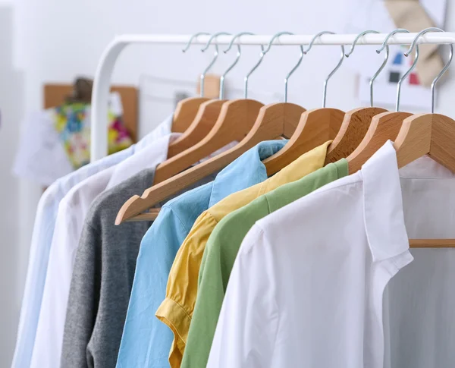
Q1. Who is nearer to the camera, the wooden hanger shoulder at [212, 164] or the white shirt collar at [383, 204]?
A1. The white shirt collar

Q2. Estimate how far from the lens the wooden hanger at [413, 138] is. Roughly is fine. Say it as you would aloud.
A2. One hundred twelve centimetres

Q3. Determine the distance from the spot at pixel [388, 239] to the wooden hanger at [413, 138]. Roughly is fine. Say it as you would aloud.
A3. Twelve centimetres

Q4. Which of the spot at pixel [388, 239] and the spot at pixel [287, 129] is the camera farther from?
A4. The spot at pixel [287, 129]

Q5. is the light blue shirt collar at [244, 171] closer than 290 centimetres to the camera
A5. Yes

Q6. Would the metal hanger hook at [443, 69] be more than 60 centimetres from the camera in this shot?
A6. Yes

